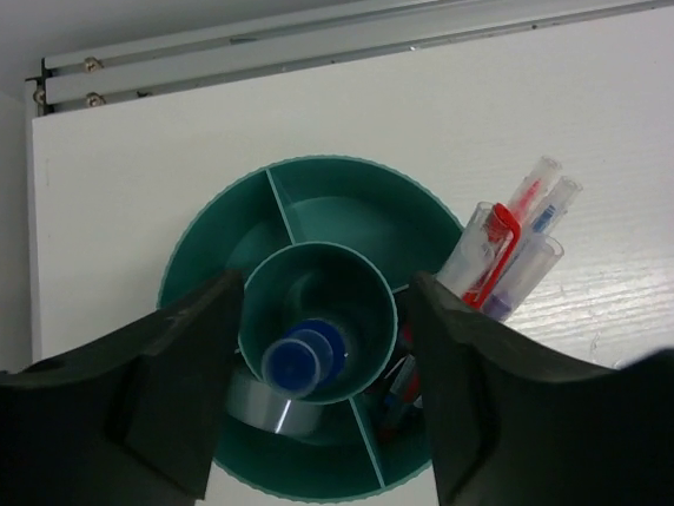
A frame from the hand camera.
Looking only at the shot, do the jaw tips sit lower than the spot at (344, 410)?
No.
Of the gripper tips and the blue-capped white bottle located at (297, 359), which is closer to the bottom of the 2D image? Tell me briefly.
The blue-capped white bottle located at (297, 359) is closer to the bottom edge than the gripper tips.
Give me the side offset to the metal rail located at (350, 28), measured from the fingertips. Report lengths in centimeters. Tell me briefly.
1.3 cm to the right.
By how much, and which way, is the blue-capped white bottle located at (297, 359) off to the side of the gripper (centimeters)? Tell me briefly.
Just about 0.7 cm to the left.
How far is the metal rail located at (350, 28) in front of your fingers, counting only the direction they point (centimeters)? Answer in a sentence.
It's 25.3 cm.
